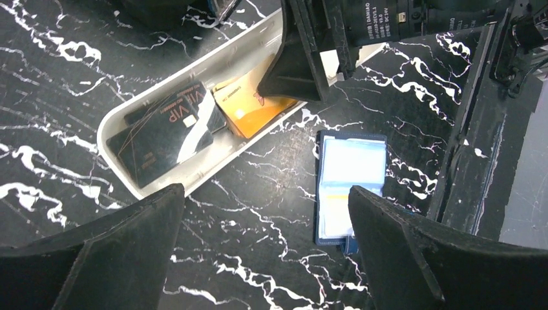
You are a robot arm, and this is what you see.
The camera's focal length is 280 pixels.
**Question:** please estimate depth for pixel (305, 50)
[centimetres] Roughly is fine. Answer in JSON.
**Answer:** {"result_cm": 22}

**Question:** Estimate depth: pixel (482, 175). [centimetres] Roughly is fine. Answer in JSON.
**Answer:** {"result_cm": 47}

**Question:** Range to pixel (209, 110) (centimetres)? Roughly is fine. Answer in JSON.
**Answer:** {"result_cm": 29}

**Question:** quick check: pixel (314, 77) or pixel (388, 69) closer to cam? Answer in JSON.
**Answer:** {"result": "pixel (314, 77)"}

